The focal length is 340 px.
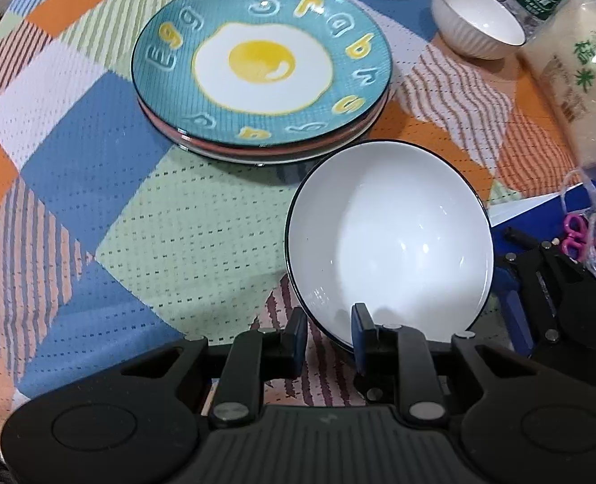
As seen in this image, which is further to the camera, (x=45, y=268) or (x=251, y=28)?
(x=251, y=28)

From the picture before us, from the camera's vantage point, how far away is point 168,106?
199mm

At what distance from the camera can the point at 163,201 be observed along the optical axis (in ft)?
0.715

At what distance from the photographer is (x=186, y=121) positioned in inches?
7.81

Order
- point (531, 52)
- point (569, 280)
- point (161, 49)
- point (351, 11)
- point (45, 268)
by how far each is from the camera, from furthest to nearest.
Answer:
point (531, 52) → point (351, 11) → point (161, 49) → point (45, 268) → point (569, 280)

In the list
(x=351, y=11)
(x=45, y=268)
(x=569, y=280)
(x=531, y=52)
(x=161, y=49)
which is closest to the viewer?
(x=569, y=280)

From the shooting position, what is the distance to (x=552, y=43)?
256 mm

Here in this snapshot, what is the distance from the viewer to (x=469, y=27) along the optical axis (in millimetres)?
249

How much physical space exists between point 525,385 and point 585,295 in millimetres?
123

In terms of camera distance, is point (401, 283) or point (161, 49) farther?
point (161, 49)

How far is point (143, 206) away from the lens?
0.703ft

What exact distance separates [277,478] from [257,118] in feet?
0.704

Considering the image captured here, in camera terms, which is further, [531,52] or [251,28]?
[531,52]

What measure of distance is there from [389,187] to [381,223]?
0.073 feet

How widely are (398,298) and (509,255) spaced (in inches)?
2.91

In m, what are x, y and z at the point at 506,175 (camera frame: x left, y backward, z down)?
(-0.196, -0.268, -0.063)

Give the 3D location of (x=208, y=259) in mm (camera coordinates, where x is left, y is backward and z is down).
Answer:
(58, -211, 11)

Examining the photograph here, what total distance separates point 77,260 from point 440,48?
402mm

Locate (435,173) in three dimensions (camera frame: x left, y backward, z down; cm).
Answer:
(-8.0, -18.1, -4.0)

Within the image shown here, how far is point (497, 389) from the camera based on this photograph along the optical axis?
2.34 inches

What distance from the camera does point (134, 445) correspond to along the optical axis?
4.7 cm

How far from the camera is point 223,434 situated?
0.179 feet

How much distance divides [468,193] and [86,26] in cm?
40.4
